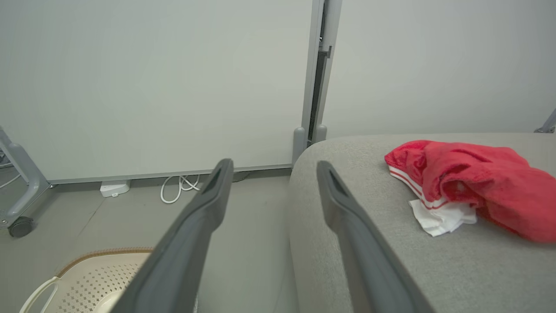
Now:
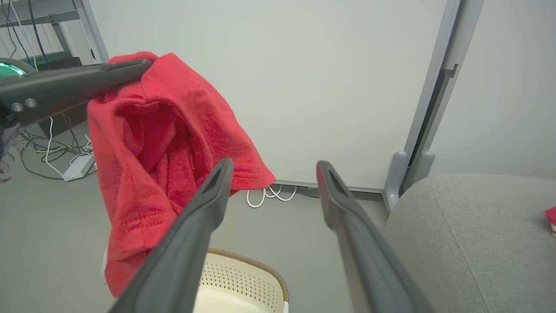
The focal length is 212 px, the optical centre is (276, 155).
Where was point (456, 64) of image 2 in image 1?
[330, 46]
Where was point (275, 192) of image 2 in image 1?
[192, 184]
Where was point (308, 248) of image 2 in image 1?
[226, 230]
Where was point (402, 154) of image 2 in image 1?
[300, 129]
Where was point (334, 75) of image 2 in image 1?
[226, 58]
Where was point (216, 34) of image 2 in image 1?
[86, 15]
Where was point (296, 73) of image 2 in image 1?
[186, 57]
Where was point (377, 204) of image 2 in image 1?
[289, 178]
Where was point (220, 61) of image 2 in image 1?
[97, 45]
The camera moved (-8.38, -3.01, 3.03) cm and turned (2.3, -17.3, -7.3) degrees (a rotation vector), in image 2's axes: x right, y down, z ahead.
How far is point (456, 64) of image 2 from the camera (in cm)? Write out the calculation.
In image 1: (330, 46)
Lens distortion: too large to triangulate
Depth ≈ 50.9 cm
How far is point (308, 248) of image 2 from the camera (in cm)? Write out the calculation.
In image 1: (226, 230)
Lens distortion: small
With the camera's turn undone = (226, 230) rotated by (-2.3, 17.3, 7.3) degrees = (281, 234)
Disparity in x = 281 − 308 = -27 px
Pixels from centre = 281 − 276 = 5 px
Depth = (focal length × move right − pixels from centre × move ahead) / disparity = (212 × (-8.38) − 5 × 3.03) / (-27) = (-1776.56 − 15.15) / (-27) = -1791.71 / (-27) = 66.4 cm
